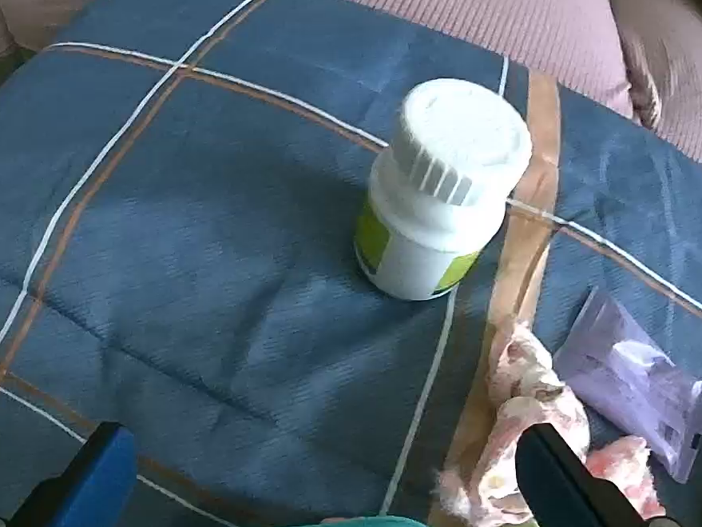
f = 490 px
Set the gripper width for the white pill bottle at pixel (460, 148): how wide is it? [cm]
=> 5.5 centimetres
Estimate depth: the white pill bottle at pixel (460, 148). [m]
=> 0.156 metres
